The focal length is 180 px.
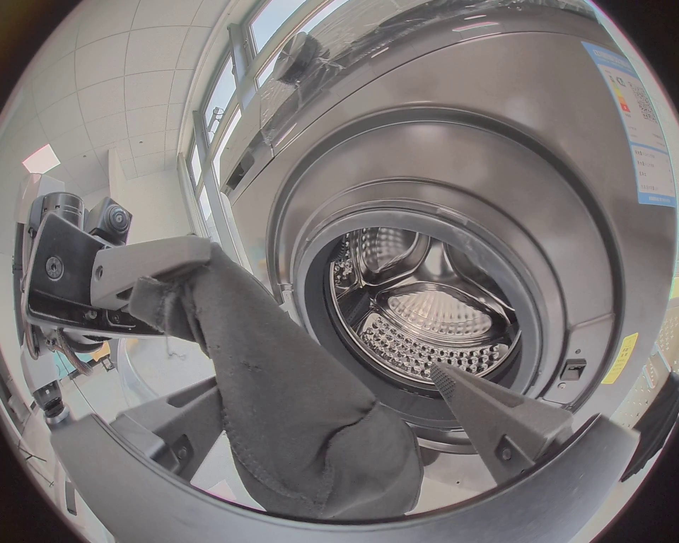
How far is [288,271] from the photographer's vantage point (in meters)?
0.29

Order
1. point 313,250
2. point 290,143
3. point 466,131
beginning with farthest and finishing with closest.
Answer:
point 313,250 > point 290,143 > point 466,131

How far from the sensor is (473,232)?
0.11 metres

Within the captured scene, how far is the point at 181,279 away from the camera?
6.2cm

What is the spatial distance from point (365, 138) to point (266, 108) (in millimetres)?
140

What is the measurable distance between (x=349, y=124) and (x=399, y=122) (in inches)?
1.62

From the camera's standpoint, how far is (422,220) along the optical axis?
12.8 centimetres

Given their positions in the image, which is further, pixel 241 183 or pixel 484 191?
pixel 241 183

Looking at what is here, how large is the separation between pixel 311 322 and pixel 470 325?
1.338 feet

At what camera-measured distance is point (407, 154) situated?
0.392ft

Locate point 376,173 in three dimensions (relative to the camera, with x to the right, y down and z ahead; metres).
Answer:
(0.030, -0.083, 0.142)

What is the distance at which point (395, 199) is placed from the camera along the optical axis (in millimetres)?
139

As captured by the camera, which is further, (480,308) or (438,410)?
(480,308)

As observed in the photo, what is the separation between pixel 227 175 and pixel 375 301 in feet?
1.69

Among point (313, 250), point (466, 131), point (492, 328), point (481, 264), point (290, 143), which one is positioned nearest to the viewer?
point (466, 131)

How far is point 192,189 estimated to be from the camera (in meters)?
2.83

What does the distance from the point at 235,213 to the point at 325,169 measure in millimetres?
247

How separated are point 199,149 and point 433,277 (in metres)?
3.26

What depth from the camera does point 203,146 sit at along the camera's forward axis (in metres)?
1.92

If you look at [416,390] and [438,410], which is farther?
[416,390]

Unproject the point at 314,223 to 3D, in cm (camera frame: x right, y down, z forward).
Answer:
(-3.1, -5.6, 21.0)

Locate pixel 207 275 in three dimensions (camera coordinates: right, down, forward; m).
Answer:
(-0.055, 0.001, 0.065)

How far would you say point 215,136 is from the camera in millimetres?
1646
